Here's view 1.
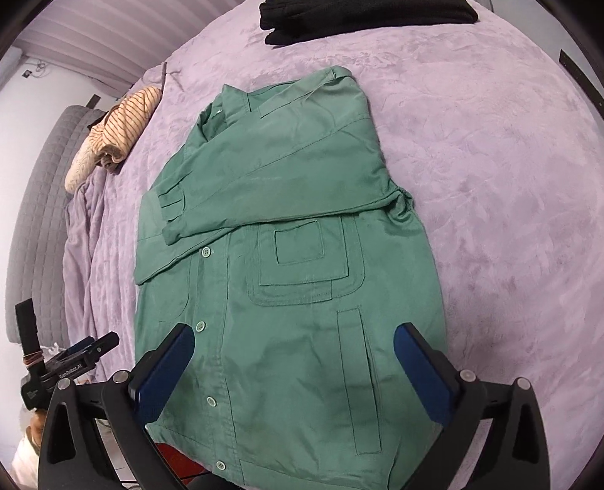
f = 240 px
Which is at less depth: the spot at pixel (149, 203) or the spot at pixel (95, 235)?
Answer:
The spot at pixel (149, 203).
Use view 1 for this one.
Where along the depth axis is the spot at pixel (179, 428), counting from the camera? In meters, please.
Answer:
0.260 metres.
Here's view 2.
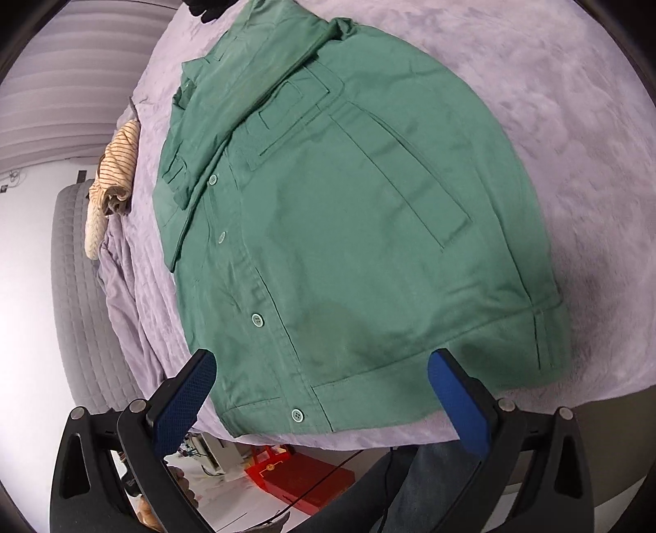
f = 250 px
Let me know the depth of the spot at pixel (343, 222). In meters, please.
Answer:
0.168 metres.
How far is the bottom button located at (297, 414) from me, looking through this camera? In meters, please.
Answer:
0.233 metres.
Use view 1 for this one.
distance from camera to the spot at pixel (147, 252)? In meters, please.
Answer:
0.408 metres.
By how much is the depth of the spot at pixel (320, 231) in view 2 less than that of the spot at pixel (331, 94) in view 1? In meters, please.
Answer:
0.083 metres.
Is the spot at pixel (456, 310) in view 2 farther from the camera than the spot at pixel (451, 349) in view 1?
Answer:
No.
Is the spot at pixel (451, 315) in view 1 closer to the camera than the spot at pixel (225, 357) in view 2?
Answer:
Yes.
